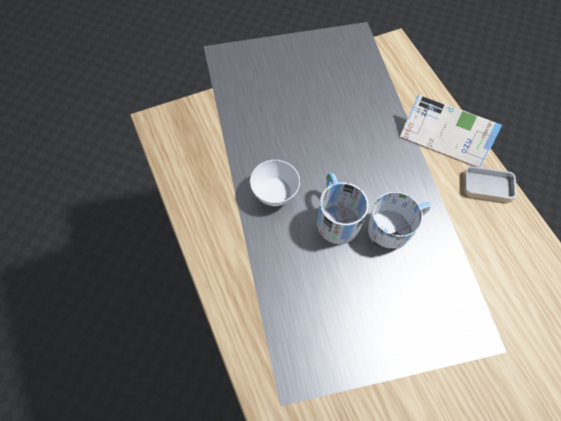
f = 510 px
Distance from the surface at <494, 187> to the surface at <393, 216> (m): 0.19 m
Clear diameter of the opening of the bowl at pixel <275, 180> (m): 0.08 m
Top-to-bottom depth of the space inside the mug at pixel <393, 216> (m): 0.06 m
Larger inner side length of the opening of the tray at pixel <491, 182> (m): 0.08 m
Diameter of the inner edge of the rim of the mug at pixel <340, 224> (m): 0.07 m
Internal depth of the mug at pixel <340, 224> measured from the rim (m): 0.07 m
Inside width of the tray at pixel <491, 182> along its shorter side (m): 0.05 m
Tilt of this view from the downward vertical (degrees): 27°
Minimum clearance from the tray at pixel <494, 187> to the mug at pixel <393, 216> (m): 0.09 m
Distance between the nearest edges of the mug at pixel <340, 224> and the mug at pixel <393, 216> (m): 0.01 m
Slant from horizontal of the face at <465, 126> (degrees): 47°
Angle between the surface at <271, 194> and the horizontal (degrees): 0°
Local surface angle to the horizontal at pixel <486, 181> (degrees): 0°
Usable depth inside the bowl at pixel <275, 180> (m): 0.04 m
